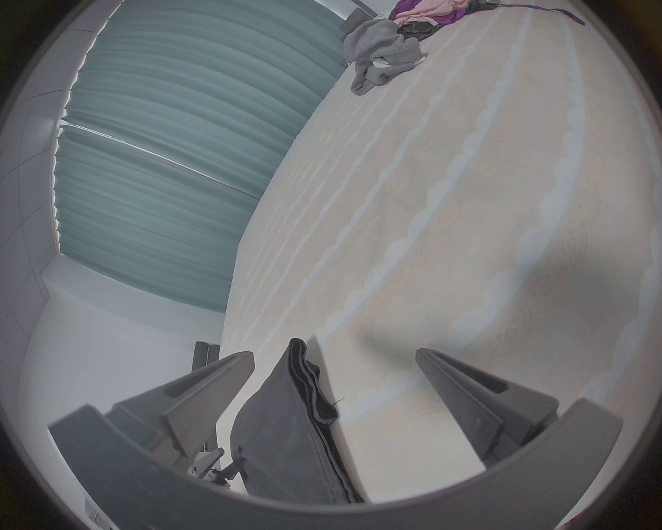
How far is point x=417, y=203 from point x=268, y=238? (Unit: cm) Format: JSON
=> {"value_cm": 44.0}
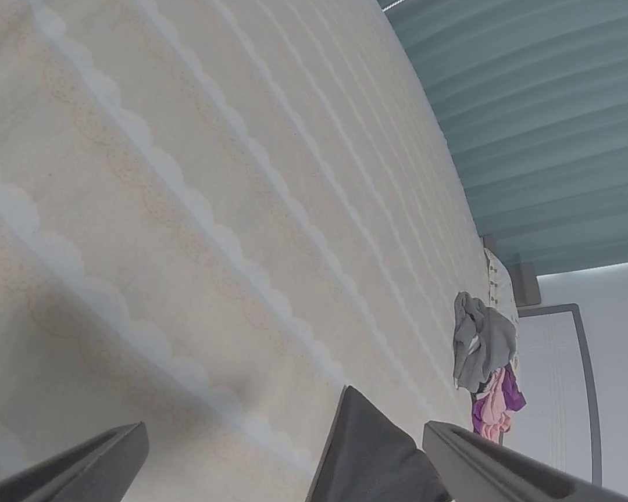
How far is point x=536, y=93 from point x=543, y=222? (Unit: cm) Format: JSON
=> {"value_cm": 71.5}
